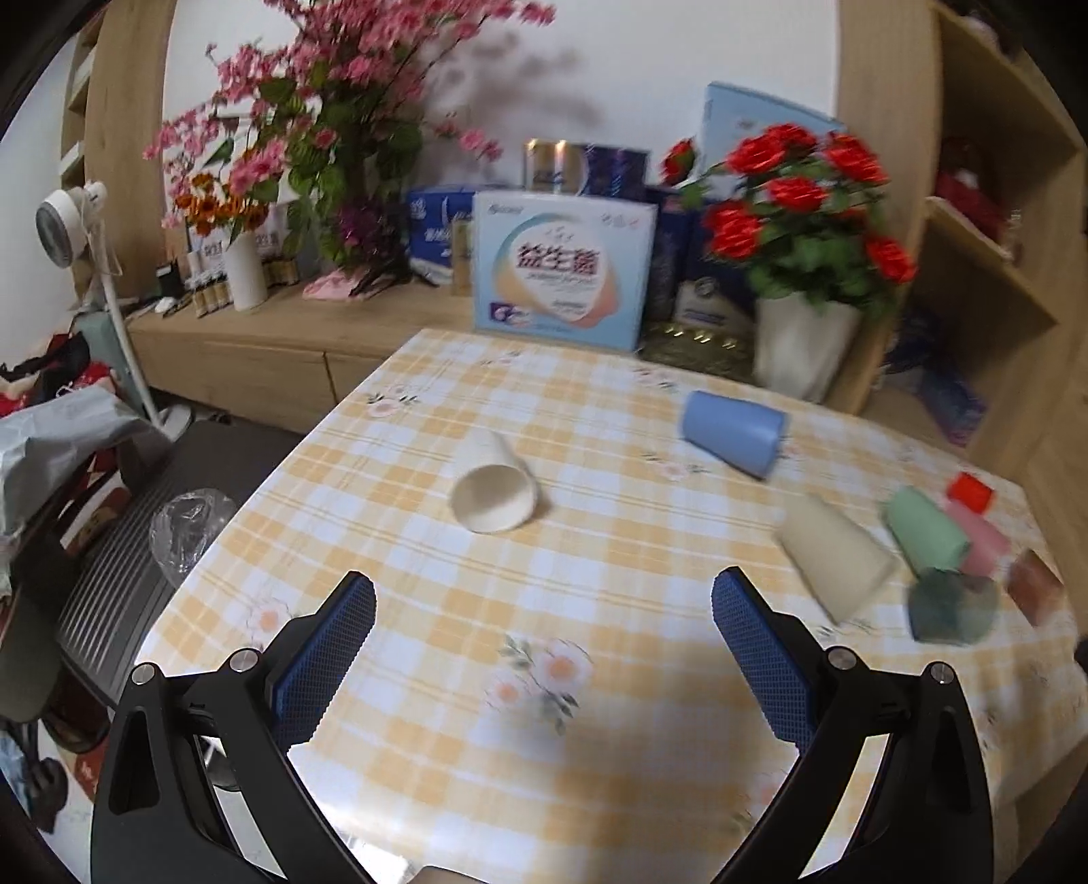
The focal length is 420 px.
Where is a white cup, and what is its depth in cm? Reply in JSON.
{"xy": [493, 495], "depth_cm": 32.4}
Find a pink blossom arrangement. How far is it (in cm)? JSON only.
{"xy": [360, 158], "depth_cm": 67.5}
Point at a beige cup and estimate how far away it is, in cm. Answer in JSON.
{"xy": [844, 566], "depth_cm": 24.7}
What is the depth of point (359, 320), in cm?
72.2
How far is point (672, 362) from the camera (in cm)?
63.5
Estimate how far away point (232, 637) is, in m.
0.224
